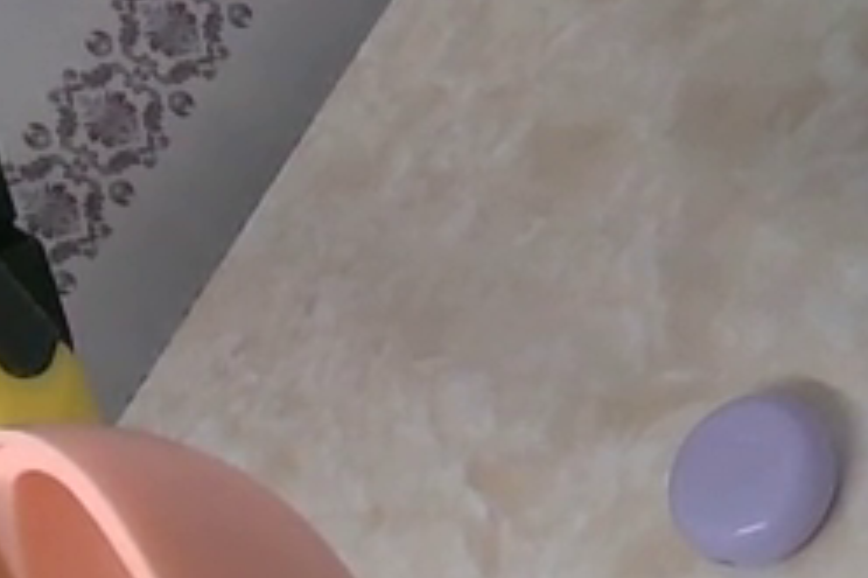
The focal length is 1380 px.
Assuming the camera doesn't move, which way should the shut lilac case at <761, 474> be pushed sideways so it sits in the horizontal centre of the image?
left
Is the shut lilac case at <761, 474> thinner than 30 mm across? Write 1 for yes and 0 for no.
0
